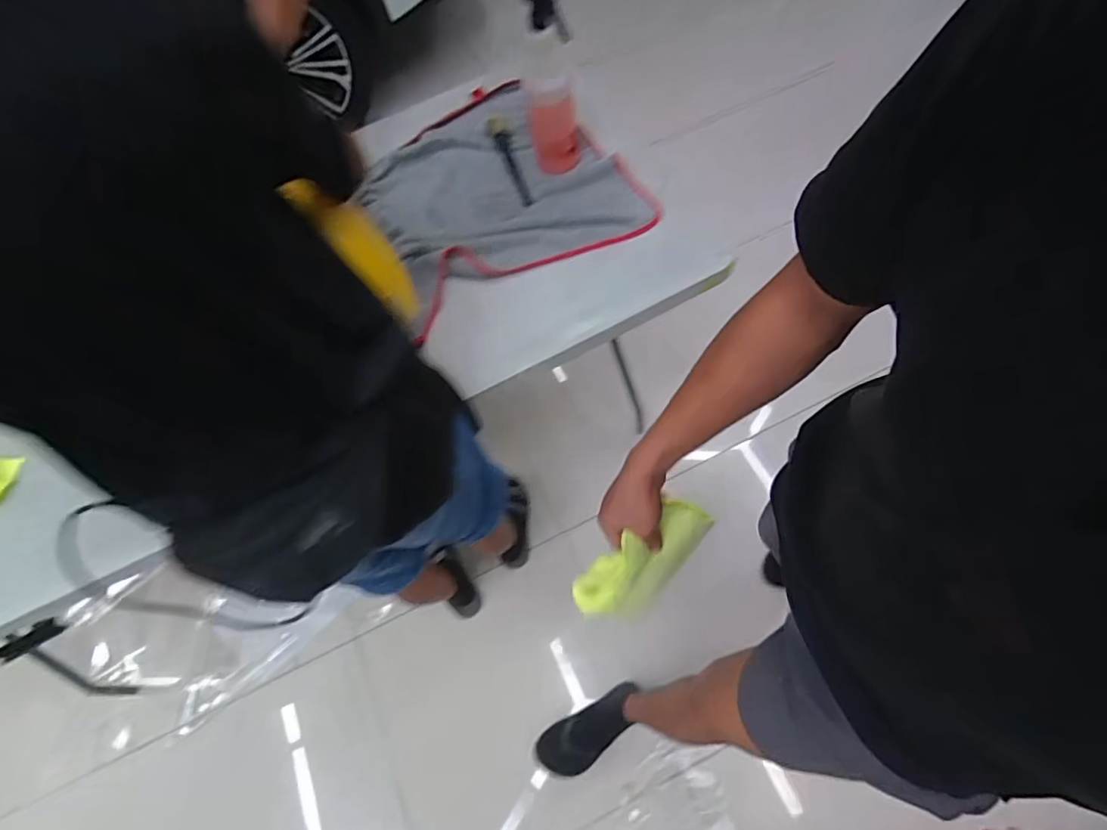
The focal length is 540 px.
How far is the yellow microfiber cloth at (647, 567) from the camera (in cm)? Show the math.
Edges: (585, 615), (698, 505)
Actual size parallel to the image plane ≈ 19.3 cm
Apparent size = √((698 - 585)² + (615 - 505)²) = 158 px
Depth = focal length · actual size / apparent size = 540 · 19.3 / 158 = 66.0 cm
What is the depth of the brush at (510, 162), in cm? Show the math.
Edges: (492, 118), (533, 203)
Actual size parallel to the image plane ≈ 18.4 cm
Apparent size = √((533 - 492)² + (203 - 118)²) = 94 px
Depth = focal length · actual size / apparent size = 540 · 18.4 / 94 = 105.7 cm
